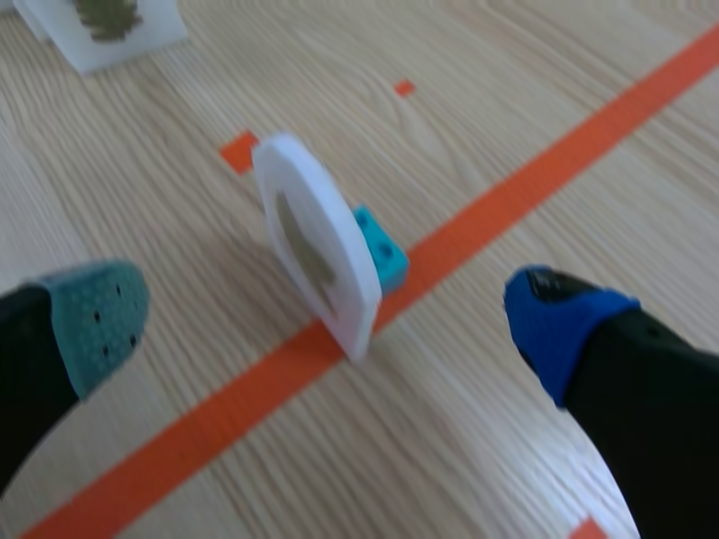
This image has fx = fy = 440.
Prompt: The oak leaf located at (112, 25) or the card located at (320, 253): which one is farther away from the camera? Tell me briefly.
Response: I'd go with the oak leaf.

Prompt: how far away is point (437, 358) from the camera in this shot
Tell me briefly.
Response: The camera is 172 mm from point (437, 358).

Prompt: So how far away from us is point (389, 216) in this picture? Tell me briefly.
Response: 200 mm or so.

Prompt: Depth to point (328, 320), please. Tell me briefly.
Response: Close to 167 mm.

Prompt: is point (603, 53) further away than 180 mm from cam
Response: Yes

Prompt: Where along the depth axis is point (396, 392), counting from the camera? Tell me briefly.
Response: That's 167 mm.

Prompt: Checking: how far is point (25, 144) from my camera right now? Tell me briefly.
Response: About 222 mm.

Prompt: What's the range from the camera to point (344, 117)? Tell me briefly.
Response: Maybe 226 mm.

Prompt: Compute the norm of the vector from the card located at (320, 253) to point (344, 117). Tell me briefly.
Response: Somewhere around 124 mm.

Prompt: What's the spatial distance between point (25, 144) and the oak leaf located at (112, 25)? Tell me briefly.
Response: ~76 mm

